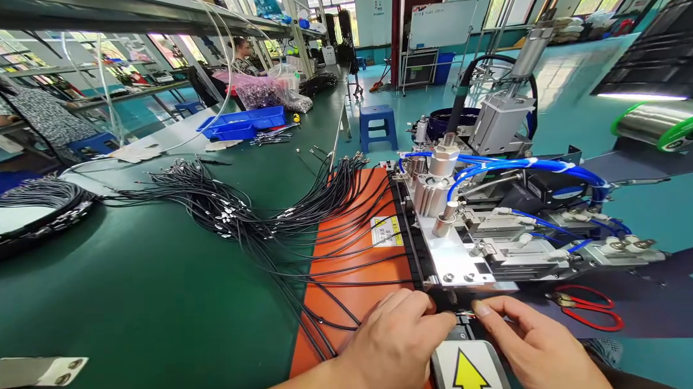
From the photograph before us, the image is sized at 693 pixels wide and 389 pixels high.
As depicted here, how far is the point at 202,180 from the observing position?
0.595 metres

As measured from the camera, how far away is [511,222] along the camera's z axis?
290 millimetres

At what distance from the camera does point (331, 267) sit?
1.012ft

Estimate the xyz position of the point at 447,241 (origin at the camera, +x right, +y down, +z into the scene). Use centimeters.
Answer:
(12.4, 7.6, 23.7)

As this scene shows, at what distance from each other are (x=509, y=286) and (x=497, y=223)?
0.384 ft

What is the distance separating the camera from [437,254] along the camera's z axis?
224mm

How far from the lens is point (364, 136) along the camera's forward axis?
2003mm

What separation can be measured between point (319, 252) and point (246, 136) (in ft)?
2.563

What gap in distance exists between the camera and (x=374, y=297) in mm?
256

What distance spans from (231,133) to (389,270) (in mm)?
905

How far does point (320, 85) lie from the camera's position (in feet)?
5.002

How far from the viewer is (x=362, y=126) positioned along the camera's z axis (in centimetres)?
199.3

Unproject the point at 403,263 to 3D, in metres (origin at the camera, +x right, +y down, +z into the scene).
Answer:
(0.087, 0.139, 0.296)

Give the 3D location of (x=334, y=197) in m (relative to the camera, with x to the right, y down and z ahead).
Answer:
(-0.024, 0.010, 0.441)

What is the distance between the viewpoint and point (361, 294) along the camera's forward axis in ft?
0.867
